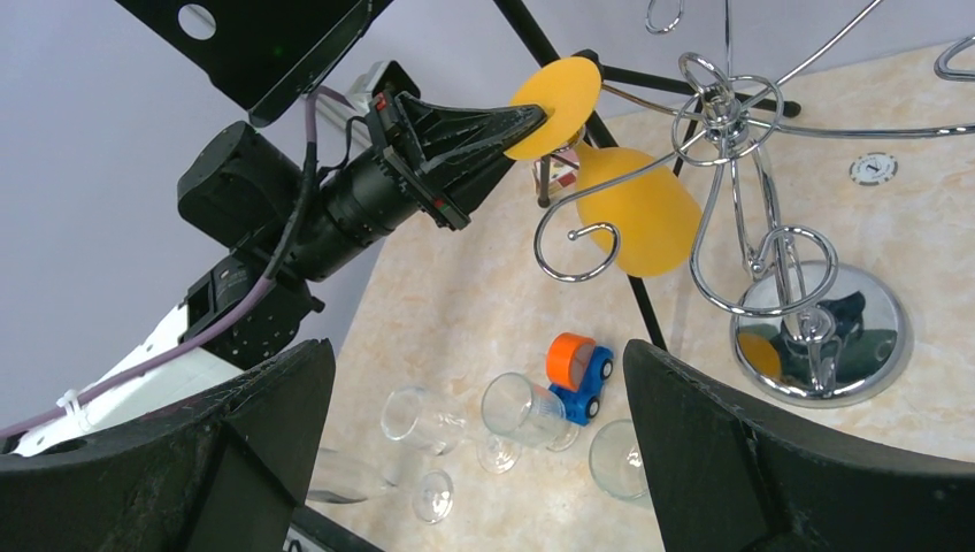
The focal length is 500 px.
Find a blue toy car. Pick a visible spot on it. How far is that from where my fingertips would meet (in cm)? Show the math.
Where the fingertips would meet: at (474, 348), depth: about 14.9 cm
Blue toy car: at (580, 361), depth: about 56.3 cm
Forward = object depth - fingertip depth = 56.3 - 14.9 = 41.4 cm
Right of the fingertips: about 10.8 cm
Down from the fingertips: about 7.2 cm
Distance = sqrt(forward^2 + right^2 + down^2) = sqrt(41.4^2 + 10.8^2 + 7.2^2) = 43.4 cm
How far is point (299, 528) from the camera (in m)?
0.801
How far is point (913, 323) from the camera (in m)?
0.440
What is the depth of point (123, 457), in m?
0.064
